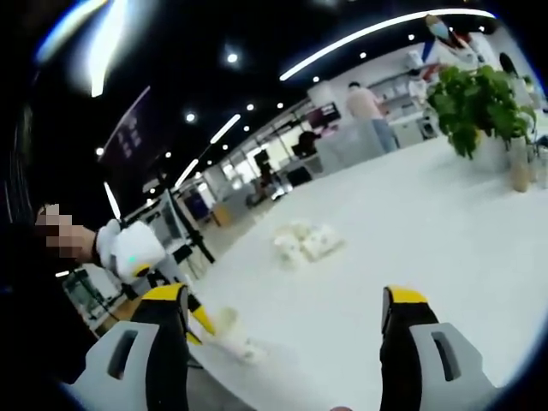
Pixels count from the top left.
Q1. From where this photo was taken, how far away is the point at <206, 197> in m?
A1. 5.14

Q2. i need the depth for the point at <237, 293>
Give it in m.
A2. 0.45

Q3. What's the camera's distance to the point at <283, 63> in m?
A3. 3.01

